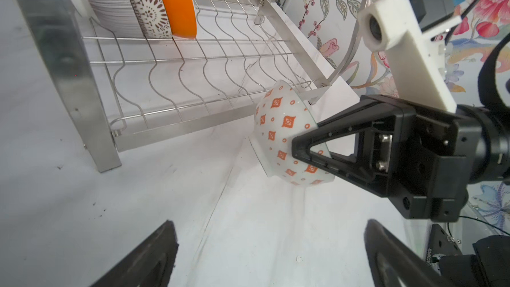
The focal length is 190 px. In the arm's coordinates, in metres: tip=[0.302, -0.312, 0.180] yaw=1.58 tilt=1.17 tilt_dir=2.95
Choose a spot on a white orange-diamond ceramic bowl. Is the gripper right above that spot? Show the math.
White orange-diamond ceramic bowl: pixel (284, 119)
Spot straight below the gripper: (204, 261)
Gap right in the picture ~ 0.024 m
Gap up in the picture ~ 0.088 m
Picture right, in the arm's axes = (cos(yaw), sin(yaw)) = (cos(1.58), sin(1.58)) = (-0.009, 1.000)
Picture up, in the arm's axes = (-sin(yaw), cos(yaw)) = (-1.000, -0.009)
Move = gap right * picture right + gap up * picture up = 0.024 * (-0.009, 1.000) + 0.088 * (-1.000, -0.009) = (-0.088, 0.023) m
Goal = tip + move = (0.302, -0.312) + (-0.088, 0.023) = (0.214, -0.289) m
Length of the move = sqrt((-0.088)**2 + 0.023**2) = 0.091 m
Lined up (within 0.02 m)? 0.091 >= 0.02, so no
